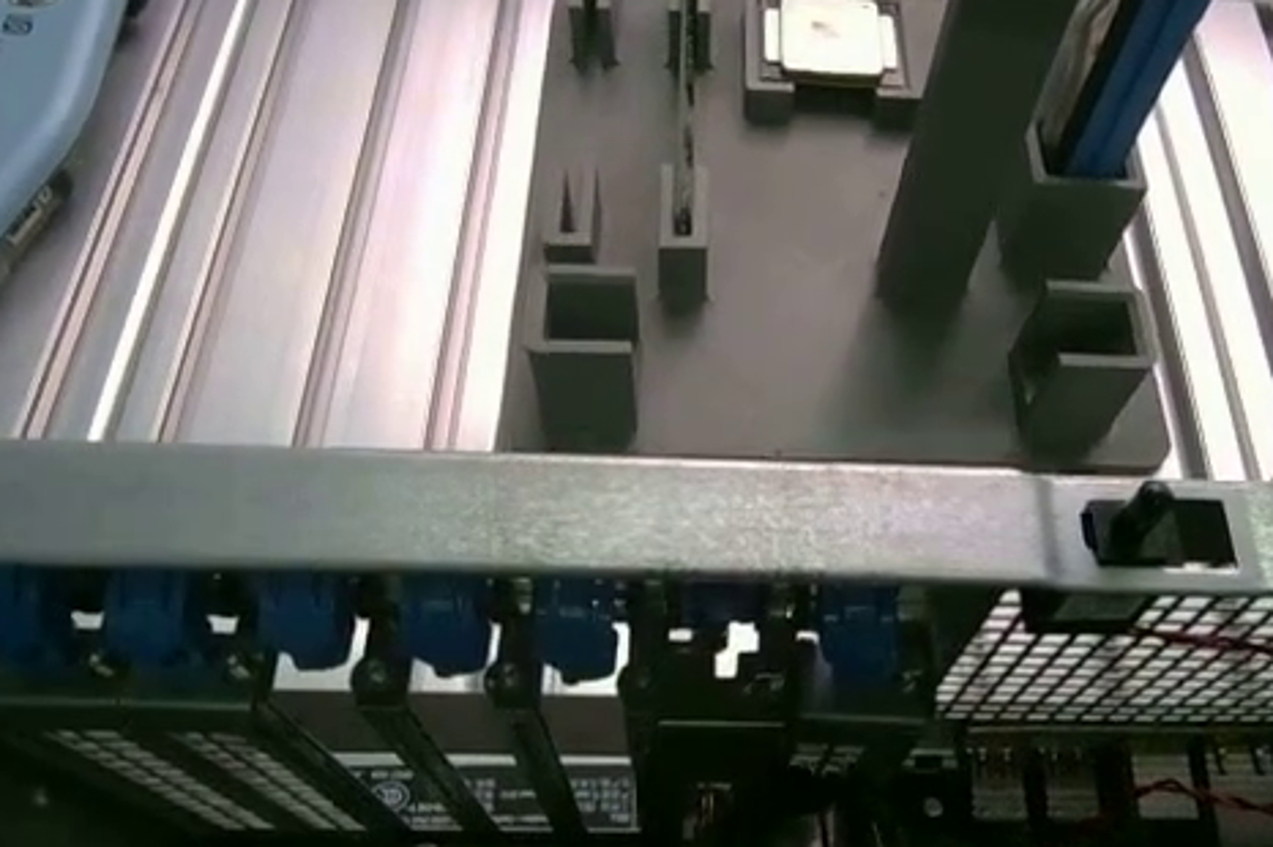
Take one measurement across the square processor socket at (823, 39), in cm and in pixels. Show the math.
Real size ≈ 4.9 cm
Edges: (766, 39), (894, 39)
Size in the image = 894 - 766 = 128 px
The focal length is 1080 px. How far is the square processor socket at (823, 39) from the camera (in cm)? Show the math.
Depth = focal length * real size / size in the image = 1080 * 4.9 / 128 = 41.3 cm
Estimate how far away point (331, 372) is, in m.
0.341
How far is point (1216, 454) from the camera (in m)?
0.351
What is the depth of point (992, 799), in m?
0.254
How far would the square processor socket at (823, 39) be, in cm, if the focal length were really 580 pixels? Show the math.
Depth = focal length * real size / size in the image = 580 * 4.9 / 128 = 22.2 cm
